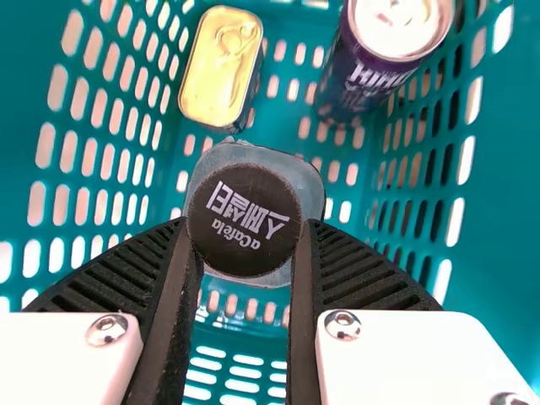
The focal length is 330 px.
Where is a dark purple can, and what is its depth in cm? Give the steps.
Location: (363, 76)
Opposite edges: (333, 41), (418, 68)
Apparent span = sqrt((418 - 333)^2 + (68 - 41)^2) = 89 px
True span ≈ 5.0 cm
Distance from the camera = focal length * true span / apparent span = 330 * 5.0 / 89 = 18.5 cm
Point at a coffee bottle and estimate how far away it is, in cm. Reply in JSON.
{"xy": [245, 221], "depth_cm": 10.9}
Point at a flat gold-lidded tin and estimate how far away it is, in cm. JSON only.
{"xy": [221, 67], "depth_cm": 27.9}
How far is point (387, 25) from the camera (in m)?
0.172
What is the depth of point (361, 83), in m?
0.203
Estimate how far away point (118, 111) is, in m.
0.243
